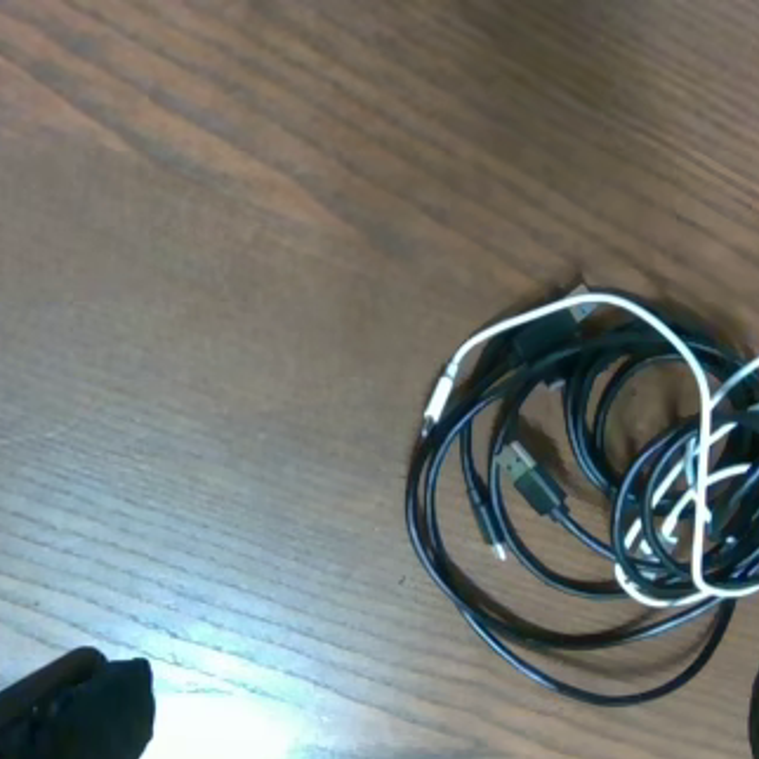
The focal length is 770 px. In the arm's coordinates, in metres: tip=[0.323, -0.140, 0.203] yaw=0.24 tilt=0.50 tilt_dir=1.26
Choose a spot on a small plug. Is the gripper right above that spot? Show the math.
Small plug: at (531, 479)
Going straight down, the gripper lands at: (302, 491)
Offset right in the picture ≈ 0.093 m
Offset up in the picture ≈ 0.003 m
Picture right, in the arm's axes = (cos(yaw), sin(yaw)) = (cos(0.24), sin(0.24)) = (0.971, 0.238)
Picture up, in the arm's axes = (-sin(yaw), cos(yaw)) = (-0.238, 0.971)
Move = offset right · picture right + offset up · picture up = 0.093 · (0.971, 0.238) + 0.003 · (-0.238, 0.971) = (0.090, 0.025) m
Goal = tip + move = (0.323, -0.140) + (0.090, 0.025) = (0.413, -0.115) m
Distance to move = √(0.090² + 0.025²) = 0.093 m
Lined up (within 0.02 m)? 0.093 ≥ 0.02, so no
